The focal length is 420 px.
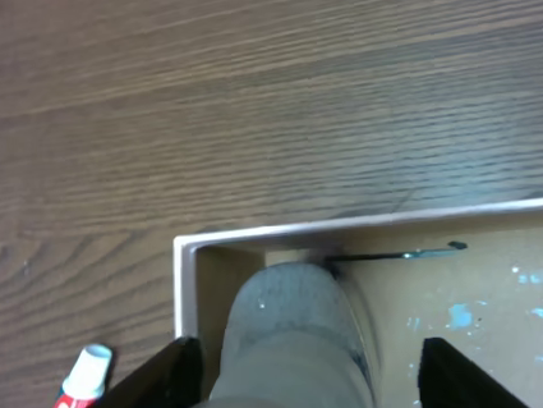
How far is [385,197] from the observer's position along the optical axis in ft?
0.74

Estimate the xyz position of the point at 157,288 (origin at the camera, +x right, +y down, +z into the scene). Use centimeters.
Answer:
(-6.7, 5.0, 25.3)

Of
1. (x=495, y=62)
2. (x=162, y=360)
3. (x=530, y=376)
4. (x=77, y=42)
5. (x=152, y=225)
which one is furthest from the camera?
(x=77, y=42)

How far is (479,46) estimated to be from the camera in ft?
0.74

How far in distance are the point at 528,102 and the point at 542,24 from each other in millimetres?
46

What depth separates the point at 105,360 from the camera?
0.24m

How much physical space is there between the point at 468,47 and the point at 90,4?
9.96 inches

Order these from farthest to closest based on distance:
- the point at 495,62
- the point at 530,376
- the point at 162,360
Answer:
the point at 495,62 > the point at 530,376 > the point at 162,360

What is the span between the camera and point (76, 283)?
268 millimetres

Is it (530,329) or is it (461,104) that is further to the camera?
(461,104)

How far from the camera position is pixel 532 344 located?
0.634ft

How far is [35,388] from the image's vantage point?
0.866 ft

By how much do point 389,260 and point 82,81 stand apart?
233 millimetres

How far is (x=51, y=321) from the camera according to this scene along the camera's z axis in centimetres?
26.8

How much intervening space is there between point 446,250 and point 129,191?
0.19 m

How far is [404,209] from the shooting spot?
222mm

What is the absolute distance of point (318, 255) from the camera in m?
0.23

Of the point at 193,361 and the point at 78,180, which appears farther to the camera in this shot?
the point at 78,180

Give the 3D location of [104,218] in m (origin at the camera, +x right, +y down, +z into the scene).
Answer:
(-0.105, 0.009, 0.270)

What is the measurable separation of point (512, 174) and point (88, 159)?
25.6cm

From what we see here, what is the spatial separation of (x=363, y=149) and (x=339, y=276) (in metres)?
0.07

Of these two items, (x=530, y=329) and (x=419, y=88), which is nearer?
(x=530, y=329)

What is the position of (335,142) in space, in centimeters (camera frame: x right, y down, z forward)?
(3.7, -3.5, 23.8)
